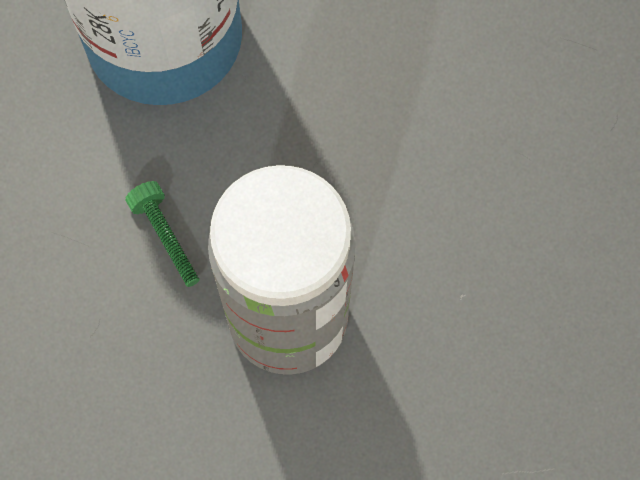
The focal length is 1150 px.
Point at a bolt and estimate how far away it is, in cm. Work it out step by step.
Position in the image: (148, 205)
Edges: (138, 186), (194, 284)
Apparent size = √((194 - 138)² + (284 - 186)²) = 113 px
Physical size ≈ 5.9 cm
Distance from the camera = focal length × physical size / apparent size = 1150 × 5.9 / 113 = 60.0 cm
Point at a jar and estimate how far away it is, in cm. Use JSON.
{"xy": [283, 267], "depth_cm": 44.9}
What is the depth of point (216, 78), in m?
0.624
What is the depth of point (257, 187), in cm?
46.0
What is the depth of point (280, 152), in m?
0.617
